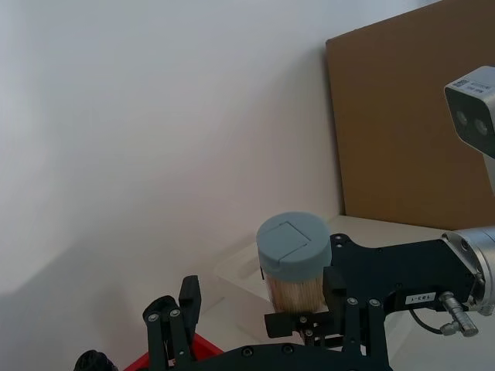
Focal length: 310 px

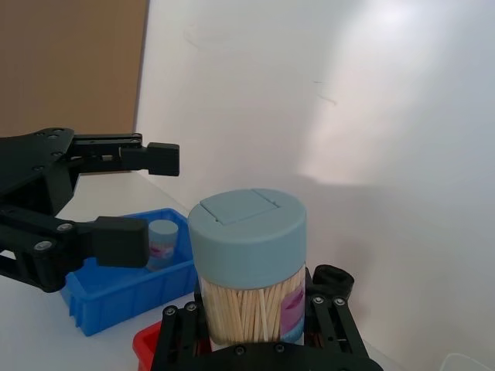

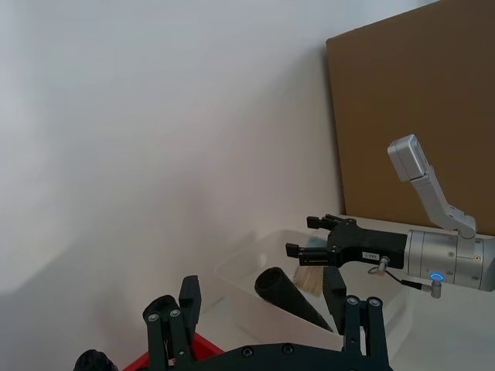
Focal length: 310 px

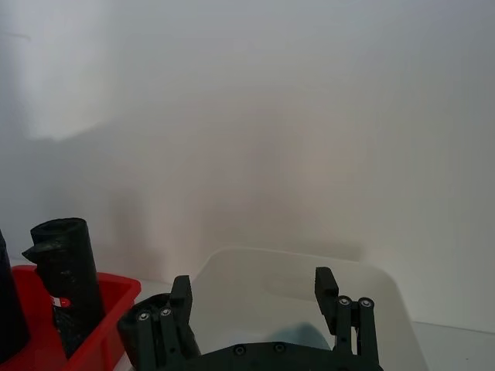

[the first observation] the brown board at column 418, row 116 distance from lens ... 29 inches.
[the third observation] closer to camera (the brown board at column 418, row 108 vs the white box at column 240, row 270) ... The white box.
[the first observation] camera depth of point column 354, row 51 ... 31 inches.
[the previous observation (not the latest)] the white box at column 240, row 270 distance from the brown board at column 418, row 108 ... 22 inches.
